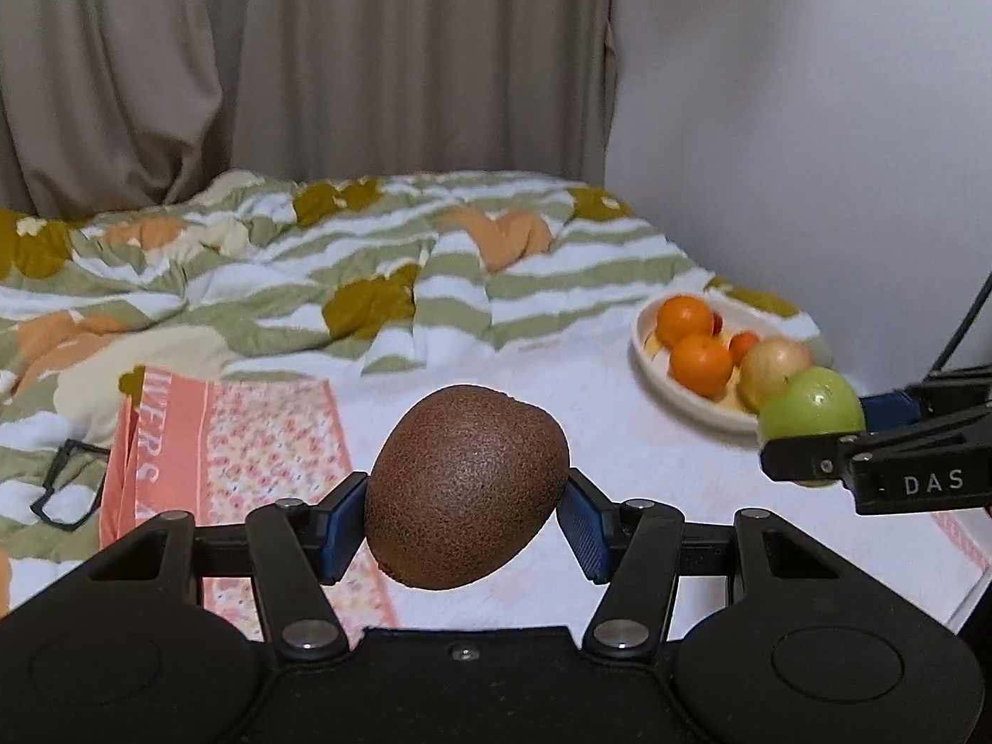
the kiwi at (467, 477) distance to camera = 12.9 centimetres
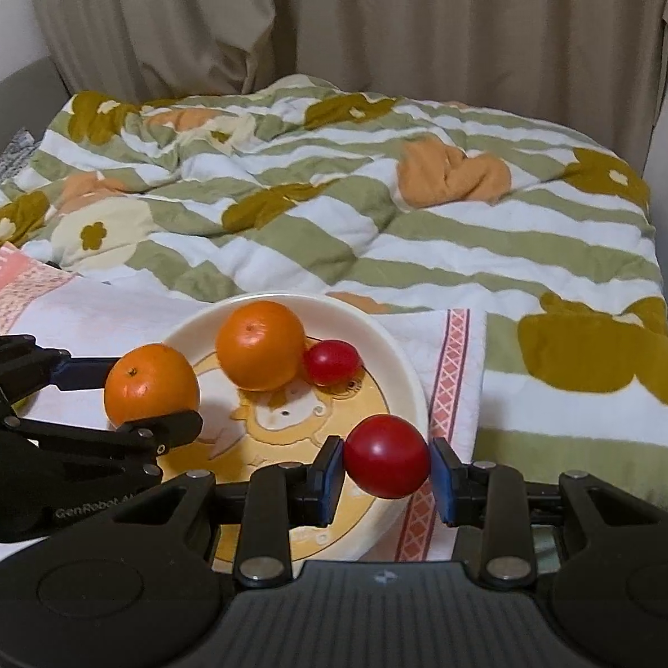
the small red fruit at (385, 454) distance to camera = 13.2 centimetres
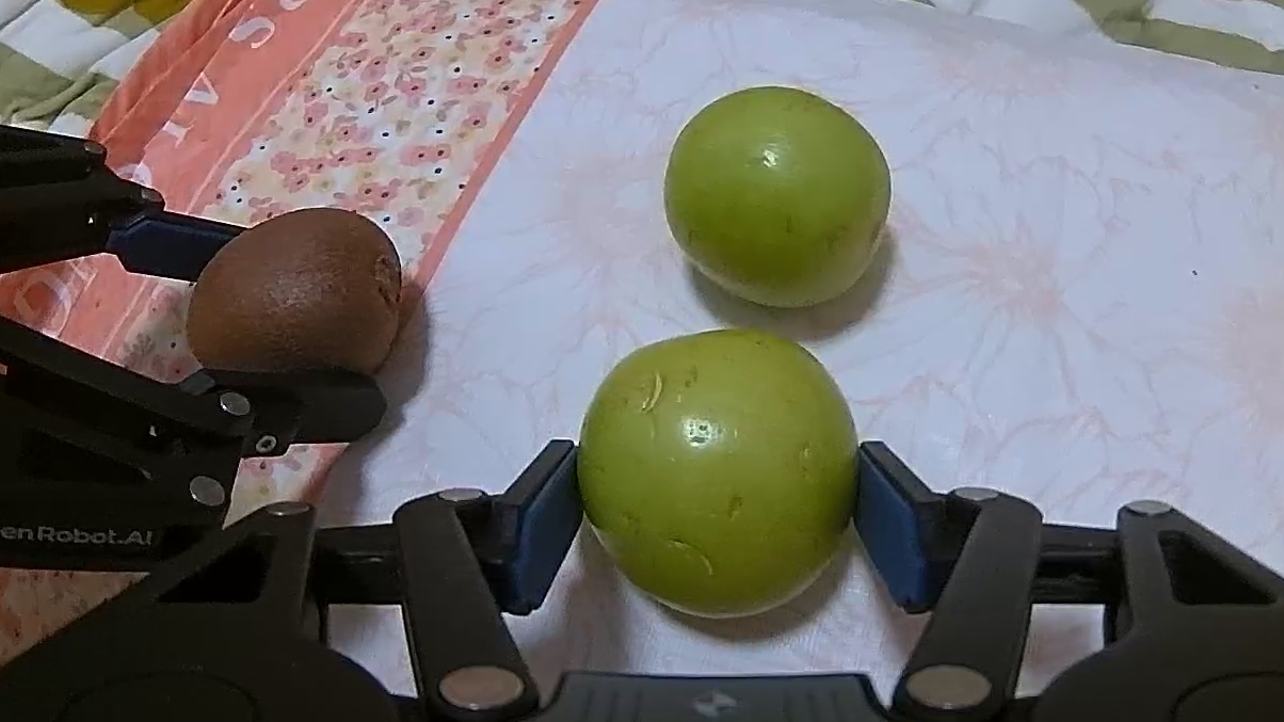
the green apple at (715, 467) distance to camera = 11.9 centimetres
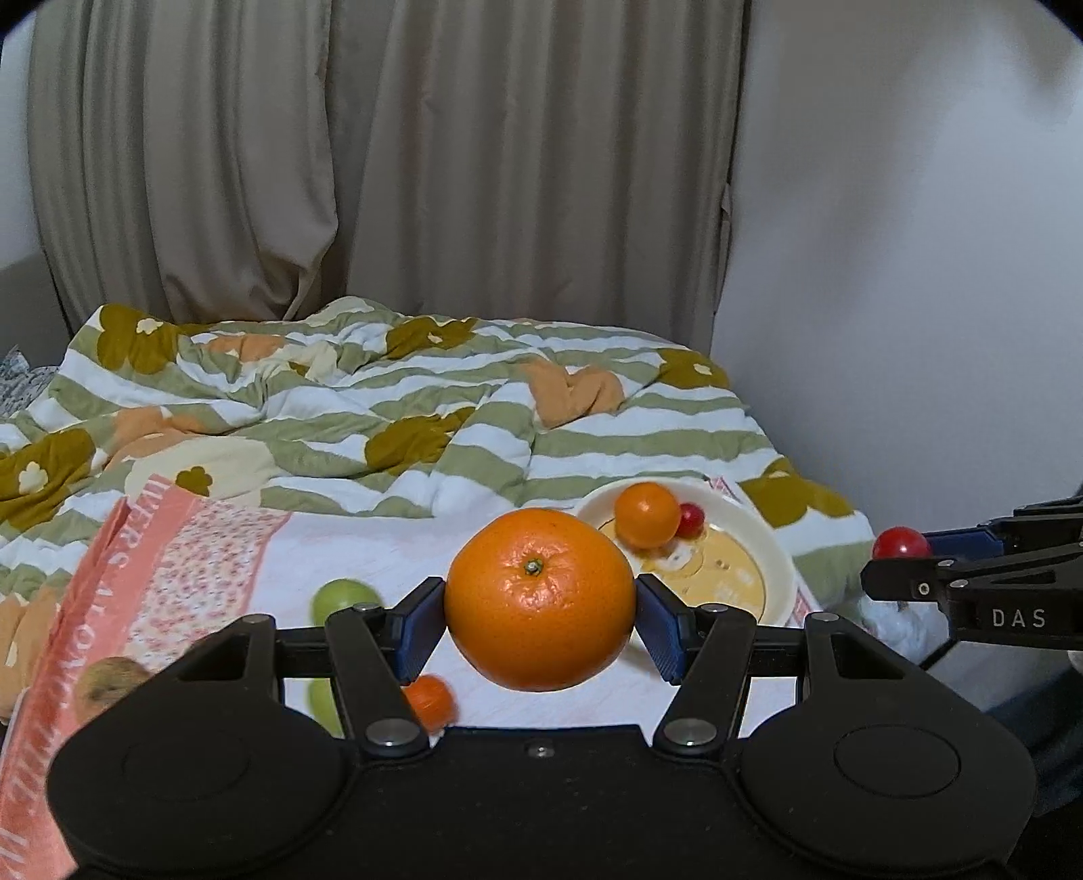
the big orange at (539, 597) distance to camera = 12.8 centimetres
